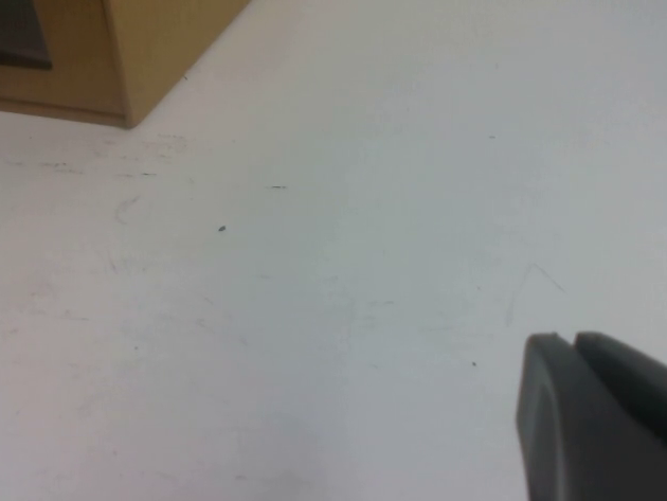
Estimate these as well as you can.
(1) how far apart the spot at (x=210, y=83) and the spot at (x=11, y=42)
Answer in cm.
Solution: 13.2cm.
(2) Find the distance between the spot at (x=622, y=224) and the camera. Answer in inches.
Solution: 13.8in.
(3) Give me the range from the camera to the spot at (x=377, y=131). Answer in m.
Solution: 0.425m.
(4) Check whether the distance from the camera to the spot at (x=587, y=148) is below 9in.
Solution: No.
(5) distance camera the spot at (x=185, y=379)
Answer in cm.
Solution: 27.2cm.
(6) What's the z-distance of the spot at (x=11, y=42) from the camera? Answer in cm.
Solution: 40.6cm.
